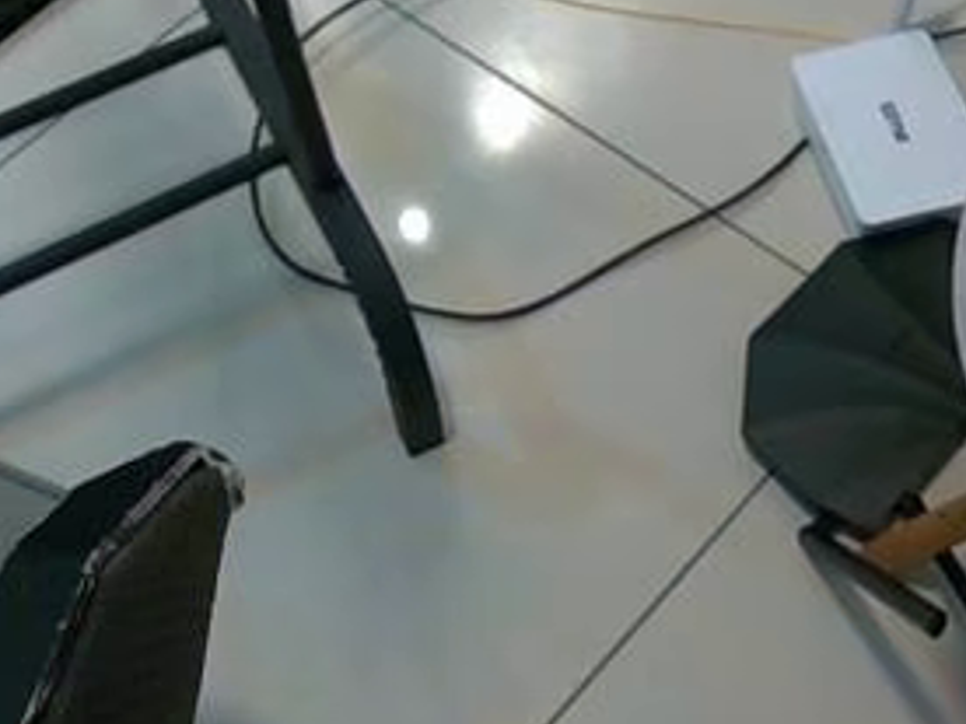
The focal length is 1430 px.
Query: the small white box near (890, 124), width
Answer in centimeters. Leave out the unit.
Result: 10.4
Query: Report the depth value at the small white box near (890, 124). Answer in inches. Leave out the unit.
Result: 37.7
